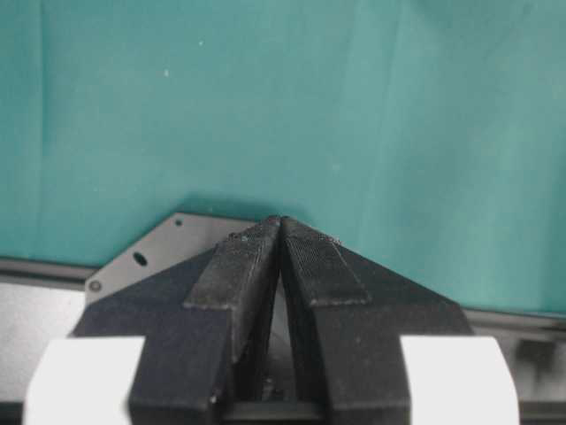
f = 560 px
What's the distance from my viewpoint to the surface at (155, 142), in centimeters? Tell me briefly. About 40.4 cm.
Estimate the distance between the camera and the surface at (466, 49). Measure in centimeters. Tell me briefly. The camera is 40.2 cm from the surface at (466, 49).
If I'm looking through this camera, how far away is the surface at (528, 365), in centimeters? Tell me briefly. Roughly 46.2 cm from the viewpoint.
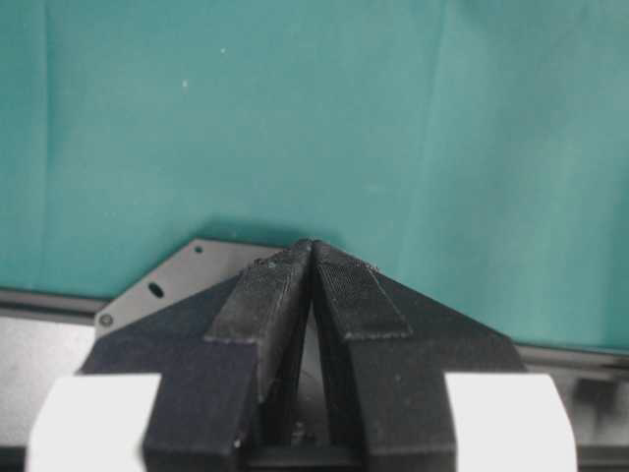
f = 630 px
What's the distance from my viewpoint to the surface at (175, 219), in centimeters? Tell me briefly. About 41.4 cm.
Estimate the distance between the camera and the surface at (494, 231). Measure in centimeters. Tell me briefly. The camera is 43.0 cm from the surface at (494, 231).
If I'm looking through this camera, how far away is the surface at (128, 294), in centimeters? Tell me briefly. Roughly 41.2 cm from the viewpoint.
